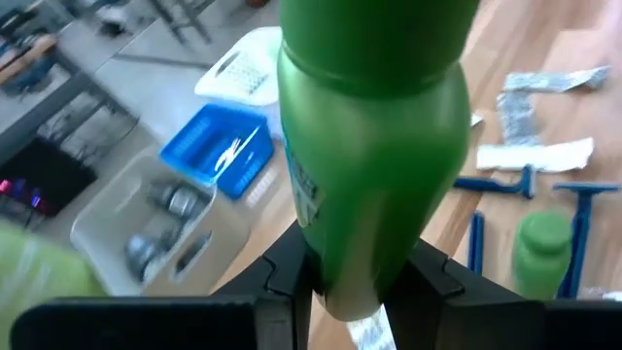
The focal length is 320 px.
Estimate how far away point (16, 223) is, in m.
2.475
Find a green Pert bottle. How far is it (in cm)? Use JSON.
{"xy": [374, 96], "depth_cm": 4.1}
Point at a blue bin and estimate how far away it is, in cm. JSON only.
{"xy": [219, 151], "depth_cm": 49.6}
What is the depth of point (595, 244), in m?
0.235
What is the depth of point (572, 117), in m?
0.303
